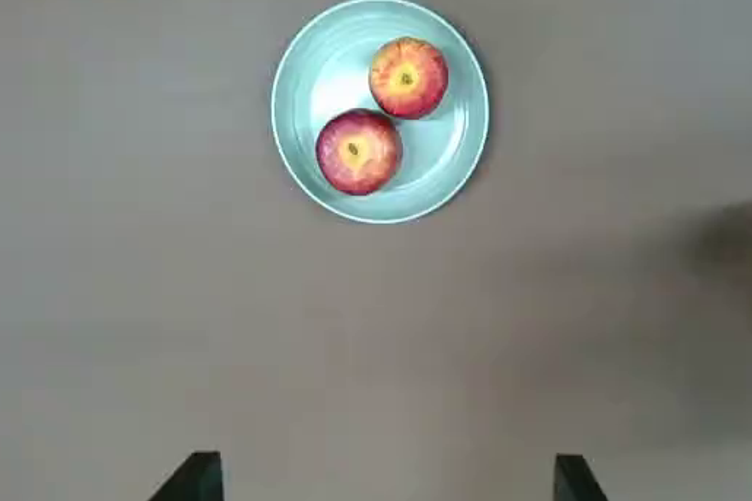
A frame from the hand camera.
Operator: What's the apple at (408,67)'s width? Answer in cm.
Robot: Probably around 6.4 centimeters.
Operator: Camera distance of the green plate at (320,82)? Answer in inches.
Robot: Approximately 20.8 inches.
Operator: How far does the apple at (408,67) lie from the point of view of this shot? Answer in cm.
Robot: Approximately 46.4 centimeters.
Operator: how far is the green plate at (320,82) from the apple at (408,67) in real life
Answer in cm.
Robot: It comes to 10.5 centimeters.
